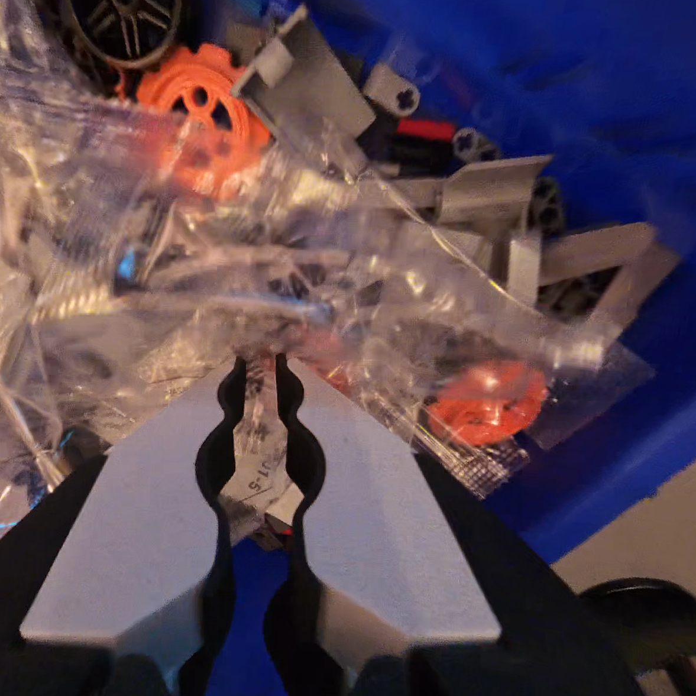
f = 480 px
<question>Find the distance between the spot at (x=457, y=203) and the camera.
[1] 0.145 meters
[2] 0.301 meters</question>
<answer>1</answer>
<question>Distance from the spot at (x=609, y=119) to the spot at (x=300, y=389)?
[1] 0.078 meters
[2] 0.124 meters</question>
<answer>1</answer>
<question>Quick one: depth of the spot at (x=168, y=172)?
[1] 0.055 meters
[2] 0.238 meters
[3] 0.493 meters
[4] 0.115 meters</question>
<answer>4</answer>
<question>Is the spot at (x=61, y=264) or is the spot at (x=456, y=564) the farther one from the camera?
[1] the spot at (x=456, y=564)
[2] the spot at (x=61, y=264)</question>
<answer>2</answer>
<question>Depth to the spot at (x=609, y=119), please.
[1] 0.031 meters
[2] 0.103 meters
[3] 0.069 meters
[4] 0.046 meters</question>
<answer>2</answer>
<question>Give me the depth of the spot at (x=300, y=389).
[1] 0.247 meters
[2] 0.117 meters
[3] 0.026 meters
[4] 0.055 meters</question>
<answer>2</answer>
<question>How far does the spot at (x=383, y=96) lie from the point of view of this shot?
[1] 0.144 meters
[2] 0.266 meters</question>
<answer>1</answer>
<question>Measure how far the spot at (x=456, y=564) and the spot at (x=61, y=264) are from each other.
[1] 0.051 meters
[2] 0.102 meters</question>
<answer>2</answer>
